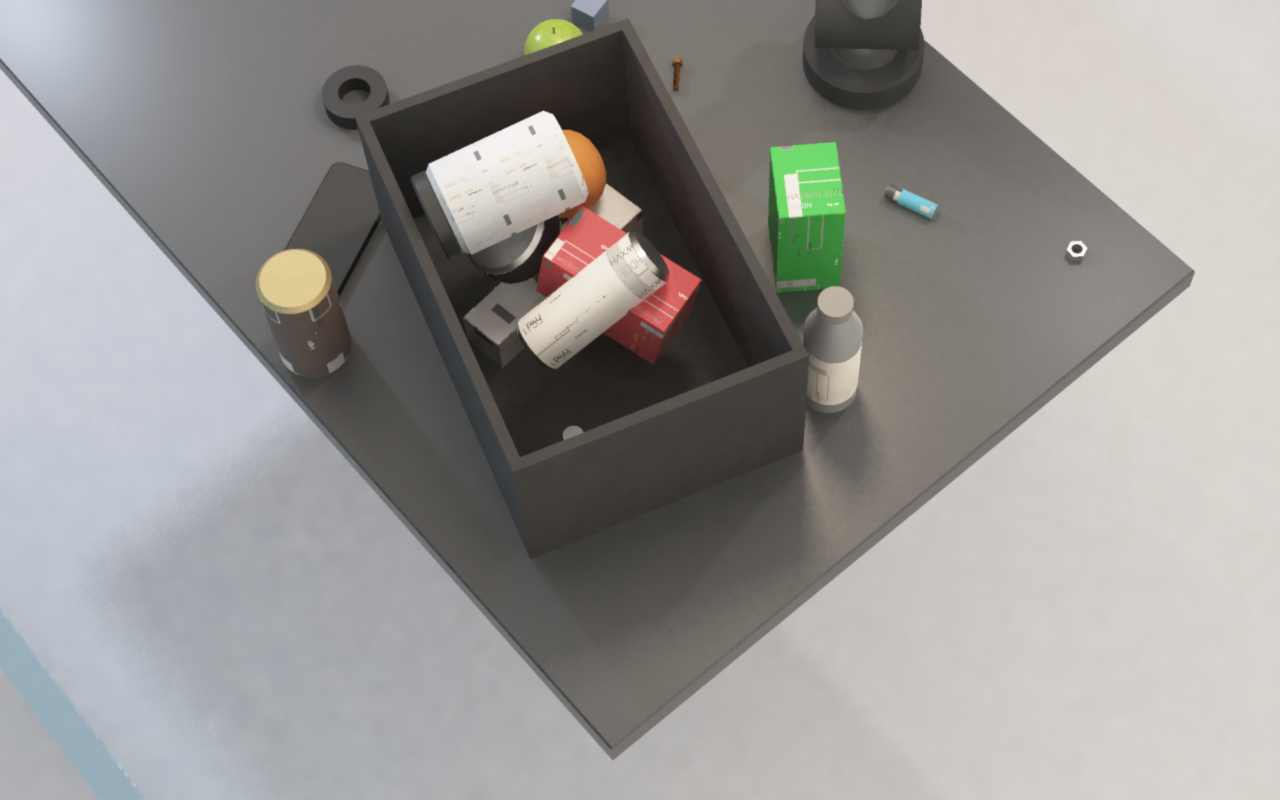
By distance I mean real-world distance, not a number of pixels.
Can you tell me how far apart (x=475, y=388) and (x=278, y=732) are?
977 millimetres

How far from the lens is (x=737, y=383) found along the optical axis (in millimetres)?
1749

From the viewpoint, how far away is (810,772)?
8.346 ft

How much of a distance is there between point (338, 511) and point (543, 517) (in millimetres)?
969

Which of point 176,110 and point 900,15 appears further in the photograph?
point 176,110

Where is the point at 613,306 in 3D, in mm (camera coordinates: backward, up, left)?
(-1827, 79, 22)

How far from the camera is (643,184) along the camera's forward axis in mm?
2045

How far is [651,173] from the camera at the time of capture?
203.6 cm

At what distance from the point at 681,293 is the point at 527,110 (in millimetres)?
249

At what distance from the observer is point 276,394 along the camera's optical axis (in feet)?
9.229

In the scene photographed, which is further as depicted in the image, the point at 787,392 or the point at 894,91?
the point at 894,91

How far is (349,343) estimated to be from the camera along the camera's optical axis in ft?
6.435

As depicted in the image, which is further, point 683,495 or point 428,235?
point 428,235

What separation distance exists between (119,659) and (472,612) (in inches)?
17.14

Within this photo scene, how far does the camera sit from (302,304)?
185.6 centimetres

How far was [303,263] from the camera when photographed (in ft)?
6.155

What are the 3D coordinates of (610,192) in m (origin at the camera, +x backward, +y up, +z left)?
(-1.991, 0.191, 0.027)
